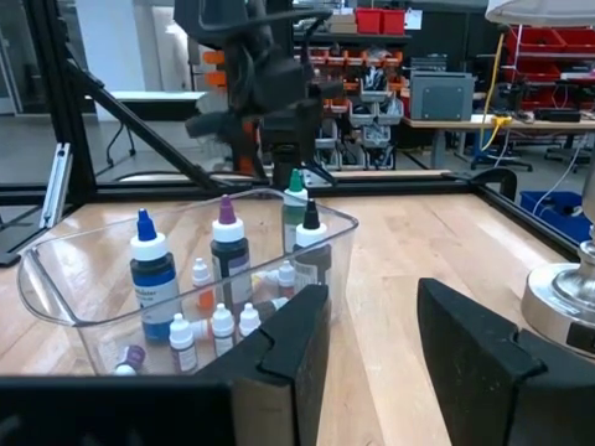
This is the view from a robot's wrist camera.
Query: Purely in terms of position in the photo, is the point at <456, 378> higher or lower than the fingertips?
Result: Lower.
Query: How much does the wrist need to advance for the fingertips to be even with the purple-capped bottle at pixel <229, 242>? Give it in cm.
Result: 20.3 centimeters.
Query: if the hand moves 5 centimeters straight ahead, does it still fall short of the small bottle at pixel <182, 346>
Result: Yep.
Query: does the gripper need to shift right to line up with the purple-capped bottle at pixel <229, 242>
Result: Nope.
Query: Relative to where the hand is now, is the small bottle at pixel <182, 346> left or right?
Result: Left.
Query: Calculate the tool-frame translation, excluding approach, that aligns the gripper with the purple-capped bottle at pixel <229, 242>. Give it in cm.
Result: Left: 9.5 centimeters, down: 7.1 centimeters.
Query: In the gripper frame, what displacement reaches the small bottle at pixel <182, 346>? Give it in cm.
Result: Left: 10.8 centimeters, down: 10.8 centimeters, forward: 11.8 centimeters.
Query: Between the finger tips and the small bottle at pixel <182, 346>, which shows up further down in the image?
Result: The small bottle at pixel <182, 346>.
